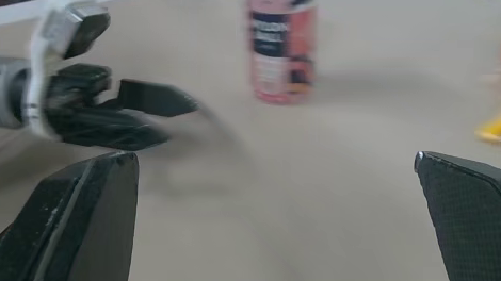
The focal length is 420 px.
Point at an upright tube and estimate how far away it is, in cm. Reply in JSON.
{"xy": [280, 19], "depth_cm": 35.5}
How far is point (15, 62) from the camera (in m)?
0.33
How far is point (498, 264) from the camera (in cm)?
7.1
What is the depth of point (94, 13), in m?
0.31
